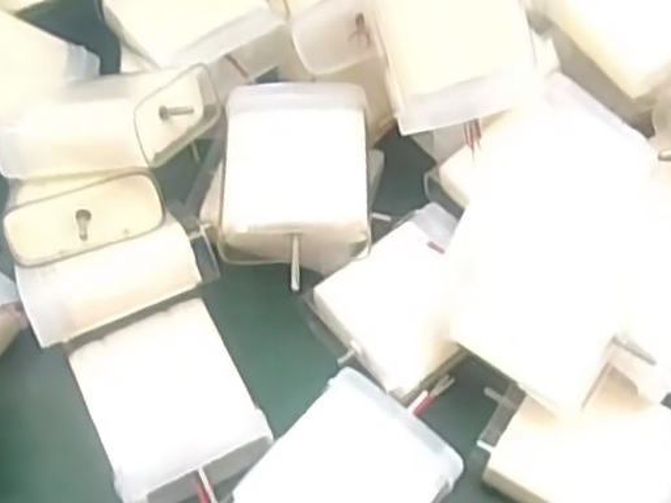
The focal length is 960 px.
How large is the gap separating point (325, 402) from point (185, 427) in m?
0.04

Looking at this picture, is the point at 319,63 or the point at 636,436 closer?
the point at 636,436

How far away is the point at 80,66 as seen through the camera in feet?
1.01

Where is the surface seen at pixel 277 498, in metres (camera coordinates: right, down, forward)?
(-0.015, 0.063, 0.243)

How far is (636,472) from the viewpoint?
0.24m

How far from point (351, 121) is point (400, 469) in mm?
99

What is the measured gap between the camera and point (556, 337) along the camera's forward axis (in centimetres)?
24.6

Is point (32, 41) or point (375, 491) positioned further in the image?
point (32, 41)

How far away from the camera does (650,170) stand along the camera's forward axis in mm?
264

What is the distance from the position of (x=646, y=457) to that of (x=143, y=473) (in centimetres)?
13.0

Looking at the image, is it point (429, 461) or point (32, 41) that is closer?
point (429, 461)

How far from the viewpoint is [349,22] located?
28.0 cm

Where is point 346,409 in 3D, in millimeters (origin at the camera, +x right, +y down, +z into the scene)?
(3, 42, 253)

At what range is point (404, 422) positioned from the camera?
249 mm

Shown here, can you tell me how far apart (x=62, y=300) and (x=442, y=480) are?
10.8cm

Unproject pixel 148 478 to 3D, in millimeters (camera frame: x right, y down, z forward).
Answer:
(-48, 59, 246)

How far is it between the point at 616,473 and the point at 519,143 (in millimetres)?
92

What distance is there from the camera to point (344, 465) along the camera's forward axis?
0.808 feet

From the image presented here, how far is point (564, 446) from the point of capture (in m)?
0.25

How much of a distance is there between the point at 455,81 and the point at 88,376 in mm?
128

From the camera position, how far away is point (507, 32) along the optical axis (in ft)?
0.86
